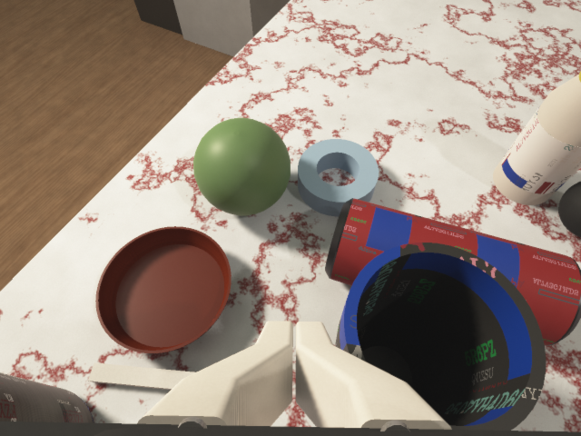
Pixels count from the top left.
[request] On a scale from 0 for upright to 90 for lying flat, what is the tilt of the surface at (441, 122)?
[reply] 90 degrees
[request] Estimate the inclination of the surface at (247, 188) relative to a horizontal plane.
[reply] 63 degrees
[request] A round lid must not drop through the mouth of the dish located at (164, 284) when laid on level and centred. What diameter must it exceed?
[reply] 79 mm
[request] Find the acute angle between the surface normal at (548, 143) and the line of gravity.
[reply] 90 degrees
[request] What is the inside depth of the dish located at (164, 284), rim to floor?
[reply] 14 mm
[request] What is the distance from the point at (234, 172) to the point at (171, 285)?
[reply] 87 mm
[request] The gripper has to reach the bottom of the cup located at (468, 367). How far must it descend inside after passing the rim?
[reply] 103 mm
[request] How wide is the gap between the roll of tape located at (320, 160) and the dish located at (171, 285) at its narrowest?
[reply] 73 mm
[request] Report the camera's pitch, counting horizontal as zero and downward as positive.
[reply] 58 degrees
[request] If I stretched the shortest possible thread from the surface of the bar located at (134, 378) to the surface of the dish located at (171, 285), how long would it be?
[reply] 9 mm
